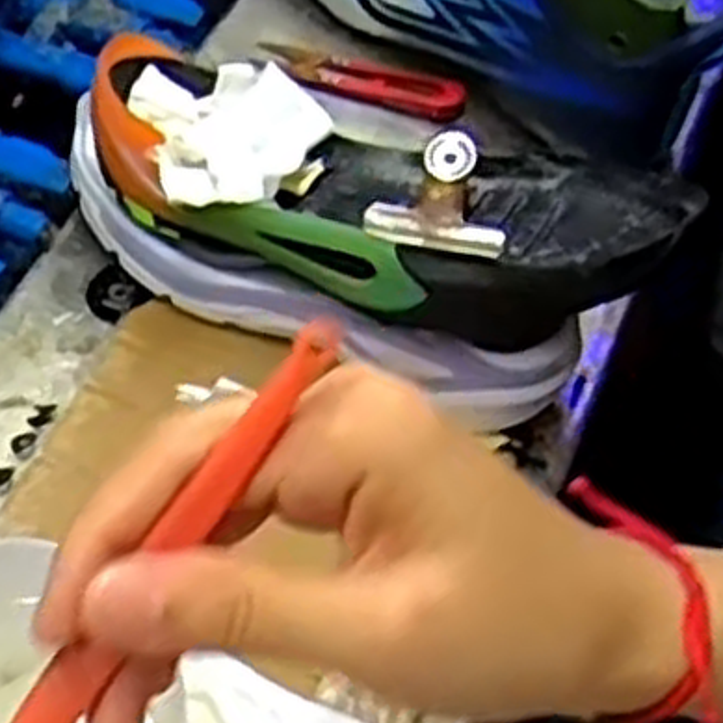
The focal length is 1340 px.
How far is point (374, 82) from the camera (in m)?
0.64
